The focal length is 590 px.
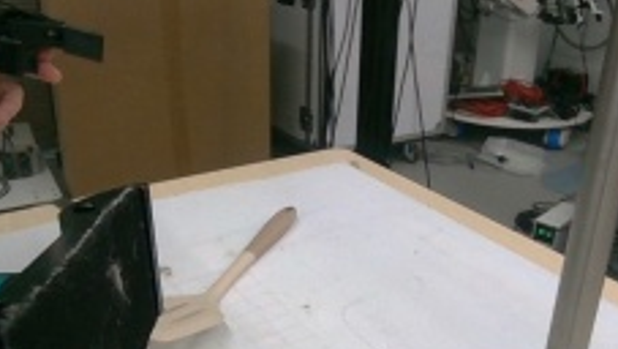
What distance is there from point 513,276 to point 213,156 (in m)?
1.957

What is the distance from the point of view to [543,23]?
12.607 feet

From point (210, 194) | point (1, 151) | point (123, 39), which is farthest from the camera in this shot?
point (1, 151)

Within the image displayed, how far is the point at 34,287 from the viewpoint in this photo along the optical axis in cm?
7.0

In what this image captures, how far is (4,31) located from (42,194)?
216.3 centimetres

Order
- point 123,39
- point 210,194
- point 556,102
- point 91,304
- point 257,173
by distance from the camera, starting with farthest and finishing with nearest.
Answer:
point 556,102 → point 123,39 → point 257,173 → point 210,194 → point 91,304

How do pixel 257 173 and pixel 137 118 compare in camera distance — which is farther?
pixel 137 118

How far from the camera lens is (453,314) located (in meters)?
0.522

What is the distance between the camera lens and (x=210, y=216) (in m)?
0.719

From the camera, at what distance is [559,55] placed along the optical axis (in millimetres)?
3939

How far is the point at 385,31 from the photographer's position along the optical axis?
4.019 feet

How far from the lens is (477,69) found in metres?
3.853

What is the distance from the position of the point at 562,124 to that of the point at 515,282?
3188 mm

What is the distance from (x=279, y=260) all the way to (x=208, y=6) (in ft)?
5.947

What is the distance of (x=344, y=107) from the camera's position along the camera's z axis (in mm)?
2421

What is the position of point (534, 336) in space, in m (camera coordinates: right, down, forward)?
(0.193, 0.139, 0.493)

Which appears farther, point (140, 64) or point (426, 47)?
point (426, 47)

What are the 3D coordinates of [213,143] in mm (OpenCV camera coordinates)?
(-382, -125, 2425)

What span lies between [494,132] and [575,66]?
2.756 ft

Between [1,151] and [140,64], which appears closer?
[140,64]

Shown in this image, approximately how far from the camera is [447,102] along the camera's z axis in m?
3.646

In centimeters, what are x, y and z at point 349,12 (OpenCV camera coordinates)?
(16.2, -63.1, 232.4)

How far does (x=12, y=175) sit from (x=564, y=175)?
104.73 inches
